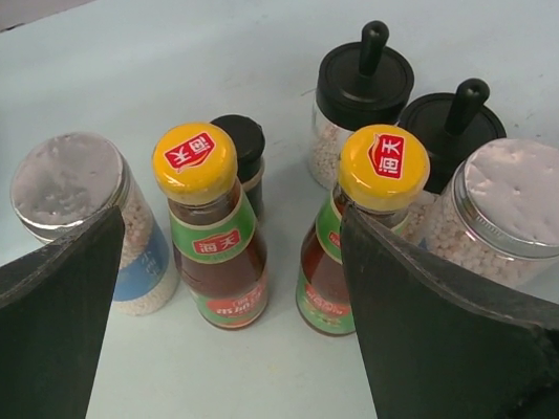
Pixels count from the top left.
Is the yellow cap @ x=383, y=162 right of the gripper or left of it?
right

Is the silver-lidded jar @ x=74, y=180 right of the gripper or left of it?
left

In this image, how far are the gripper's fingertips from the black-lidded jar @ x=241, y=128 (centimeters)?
I'd put it at 14.2 cm.

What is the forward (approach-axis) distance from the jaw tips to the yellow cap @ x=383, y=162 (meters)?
Around 0.025 m to go.

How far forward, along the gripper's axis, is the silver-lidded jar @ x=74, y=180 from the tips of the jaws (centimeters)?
Roughly 5.2 cm ahead of the tips.

